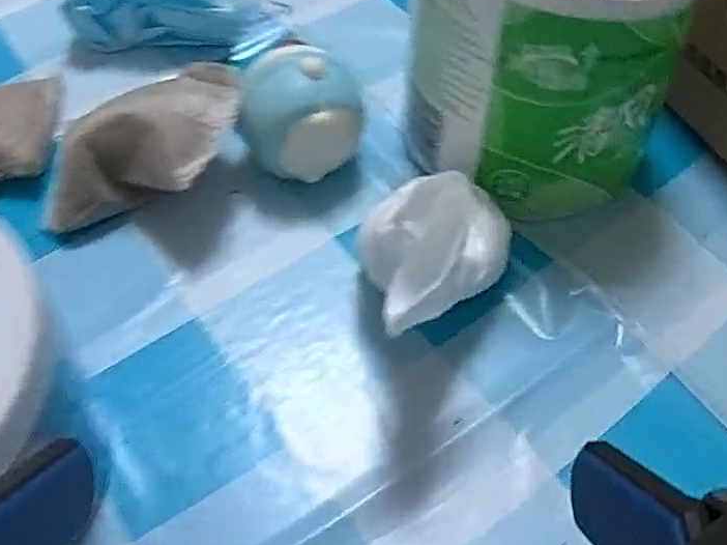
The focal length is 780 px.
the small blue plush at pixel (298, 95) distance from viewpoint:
25.3 cm.
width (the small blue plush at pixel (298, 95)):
4.2 cm.
